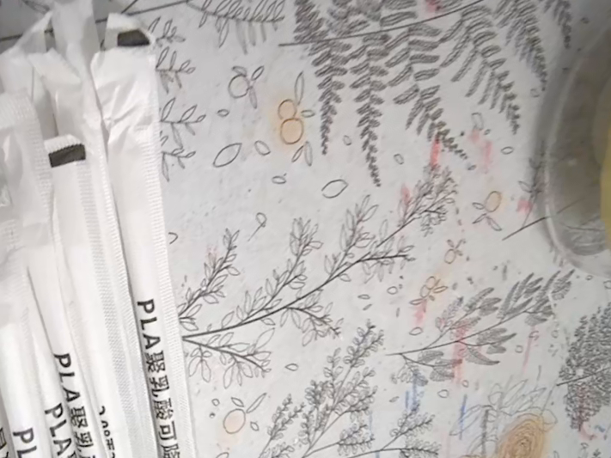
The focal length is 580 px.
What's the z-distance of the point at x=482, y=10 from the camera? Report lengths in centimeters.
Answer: 23.9
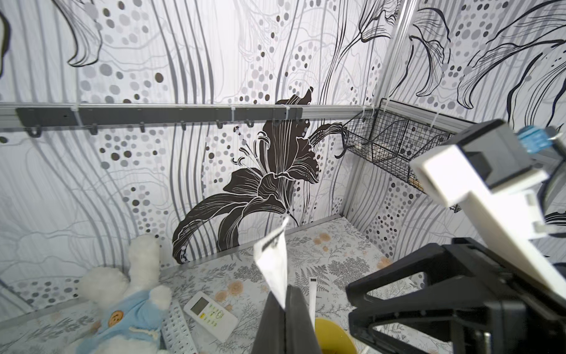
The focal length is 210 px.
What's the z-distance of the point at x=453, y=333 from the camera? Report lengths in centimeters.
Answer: 12.8
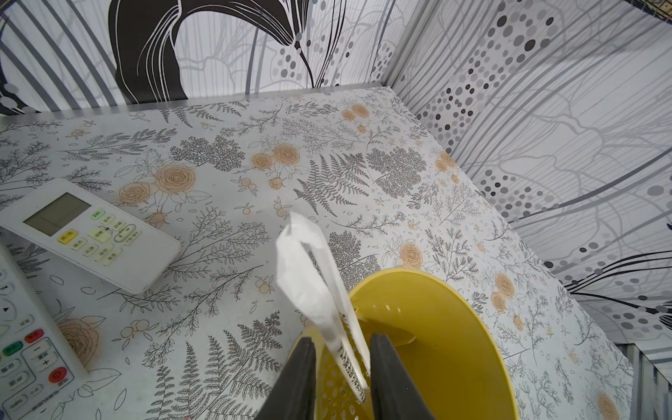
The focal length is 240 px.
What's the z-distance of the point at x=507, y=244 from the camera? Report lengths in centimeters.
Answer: 45.4
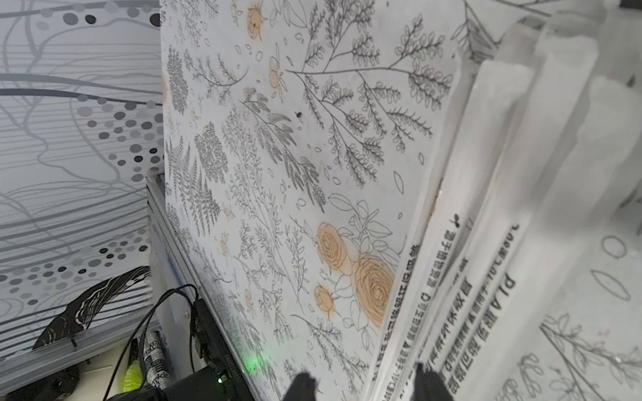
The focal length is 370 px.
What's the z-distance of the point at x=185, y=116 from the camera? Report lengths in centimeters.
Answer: 38.8
